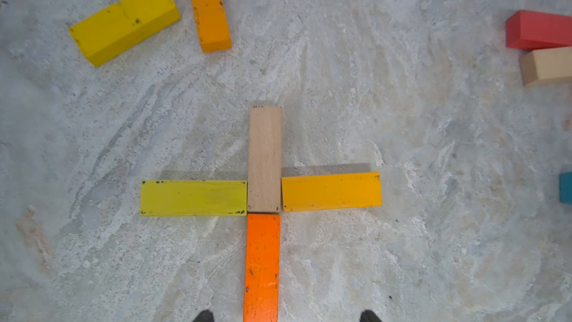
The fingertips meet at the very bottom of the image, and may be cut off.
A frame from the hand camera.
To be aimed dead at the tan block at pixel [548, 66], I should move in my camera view up.
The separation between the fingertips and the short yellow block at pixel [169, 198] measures 15 cm.
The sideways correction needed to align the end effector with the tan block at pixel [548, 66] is 26 cm right.
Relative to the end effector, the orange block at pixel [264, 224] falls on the left.
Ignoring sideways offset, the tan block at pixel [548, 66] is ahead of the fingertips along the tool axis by 20 cm.
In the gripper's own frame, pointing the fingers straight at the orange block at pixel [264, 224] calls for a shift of 2 cm left and 3 cm down.
